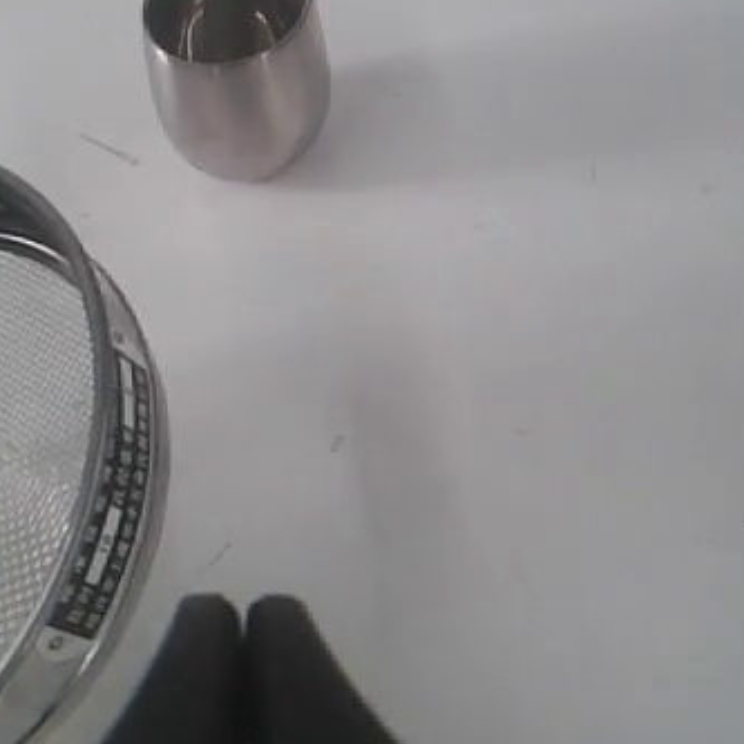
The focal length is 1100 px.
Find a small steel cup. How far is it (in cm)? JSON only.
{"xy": [226, 99], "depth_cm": 42.9}
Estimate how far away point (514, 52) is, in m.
0.493
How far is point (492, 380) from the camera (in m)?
0.416
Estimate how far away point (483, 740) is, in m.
0.354
